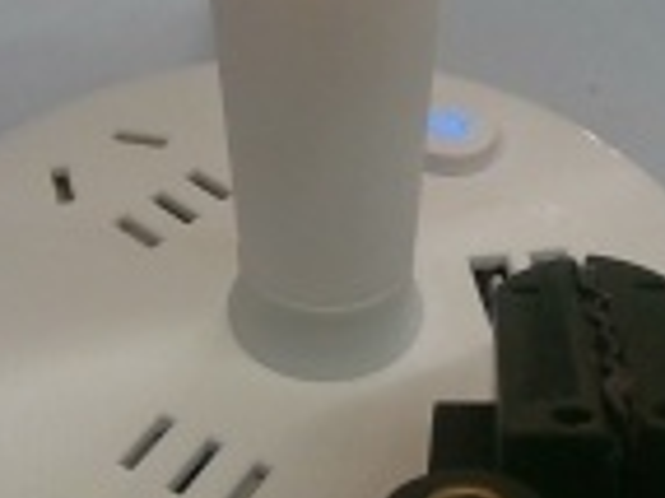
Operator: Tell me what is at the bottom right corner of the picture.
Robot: It is a black gripper, with its jaws partly in view.
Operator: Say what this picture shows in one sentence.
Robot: A close-up of a round white base with slots cut into it, a white column rising from its middle, a button lit in blue, and black gripper jaws at the lower right.
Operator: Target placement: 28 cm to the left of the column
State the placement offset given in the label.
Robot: The offset given is 28 cm.
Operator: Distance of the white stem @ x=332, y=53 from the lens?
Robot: 9.4 centimeters.
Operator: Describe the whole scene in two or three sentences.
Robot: A pale, glossy round base fills most of the view, with a thick white column standing on it and several narrow slots cut into its surface. A round button with a blue light sits behind the column, and a dark gripper reaches in from the lower right. The background is plain and greyish, and the image is somewhat blurry.
